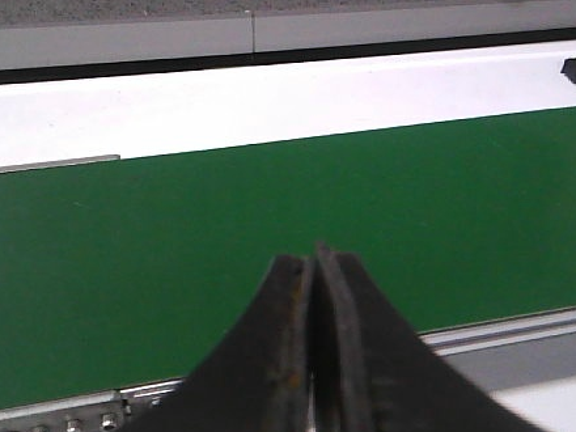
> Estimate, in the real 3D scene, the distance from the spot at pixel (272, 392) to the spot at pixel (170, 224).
29 centimetres.
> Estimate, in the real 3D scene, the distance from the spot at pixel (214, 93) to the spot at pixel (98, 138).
10 centimetres.
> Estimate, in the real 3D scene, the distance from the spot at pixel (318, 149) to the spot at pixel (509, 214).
12 centimetres.
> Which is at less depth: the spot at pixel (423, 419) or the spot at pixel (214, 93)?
The spot at pixel (423, 419).
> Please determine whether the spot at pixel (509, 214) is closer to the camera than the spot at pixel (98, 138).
Yes.
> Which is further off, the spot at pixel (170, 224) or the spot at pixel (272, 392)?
The spot at pixel (170, 224).
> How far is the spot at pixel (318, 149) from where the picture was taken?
40 centimetres.
